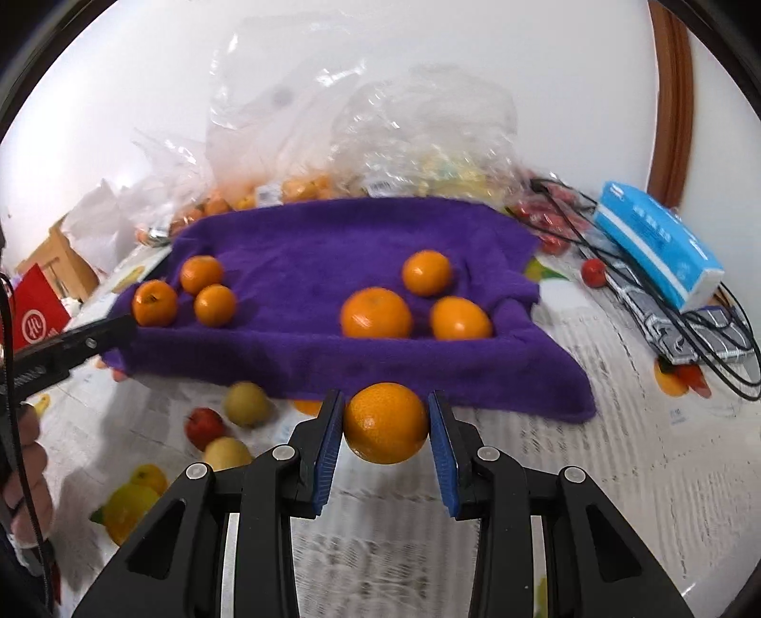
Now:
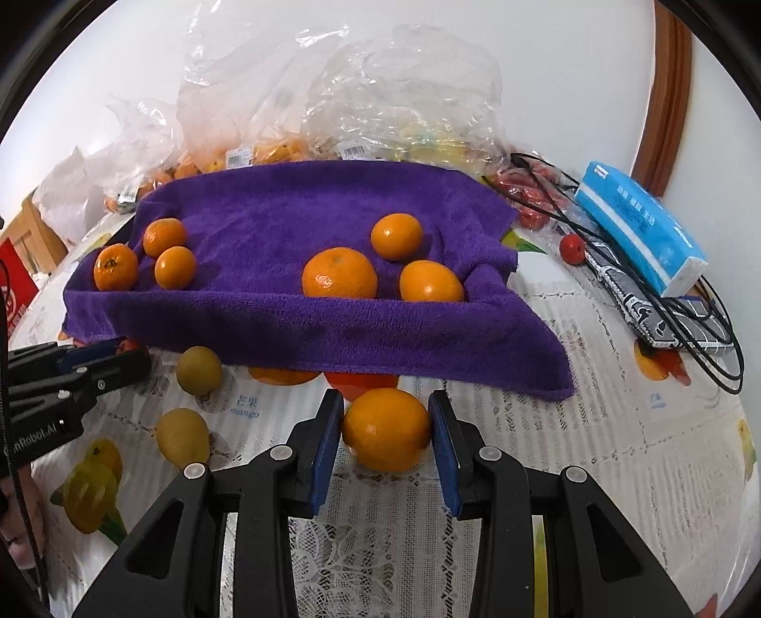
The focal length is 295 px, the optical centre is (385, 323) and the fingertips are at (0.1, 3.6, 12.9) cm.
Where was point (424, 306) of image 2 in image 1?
[457, 344]
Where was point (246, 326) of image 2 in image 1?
[289, 363]
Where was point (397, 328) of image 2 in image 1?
[433, 364]
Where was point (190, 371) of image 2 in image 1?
[236, 404]
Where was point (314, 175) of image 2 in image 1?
[344, 213]
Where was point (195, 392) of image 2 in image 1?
[242, 423]
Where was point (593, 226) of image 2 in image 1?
[612, 247]
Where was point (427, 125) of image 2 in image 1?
[448, 159]
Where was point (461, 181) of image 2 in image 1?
[485, 215]
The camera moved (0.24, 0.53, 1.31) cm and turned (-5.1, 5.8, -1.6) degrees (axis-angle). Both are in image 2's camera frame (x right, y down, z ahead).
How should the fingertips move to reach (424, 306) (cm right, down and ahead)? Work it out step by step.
In image 1: (457, 344)
Lens distortion: too large to triangulate
Depth by eye ≈ 12.3 cm
Right of the camera = (x - centre x) · depth / focal length = (424 - 385) · 12.3 / 295 = 1.6 cm
Down from the camera = (y - centre y) · depth / focal length = (306 - 323) · 12.3 / 295 = -0.7 cm
Offset = (right, down, depth) - fingertips = (1.6, -0.7, 12.3) - (0.1, 3.6, 12.9) = (1.5, -4.3, -0.6) cm
Would closing now pinch that exact spot? no
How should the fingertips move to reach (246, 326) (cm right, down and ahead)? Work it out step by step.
In image 1: (289, 363)
Lens distortion: too large to triangulate
Depth by eye ≈ 12.9 cm
Right of the camera ≈ -6.6 cm
Down from the camera ≈ 0.1 cm
Offset = (right, down, depth) - fingertips = (-6.6, 0.1, 12.9) - (0.1, 3.6, 12.9) = (-6.7, -3.5, 0.0) cm
Would closing now pinch that exact spot? no
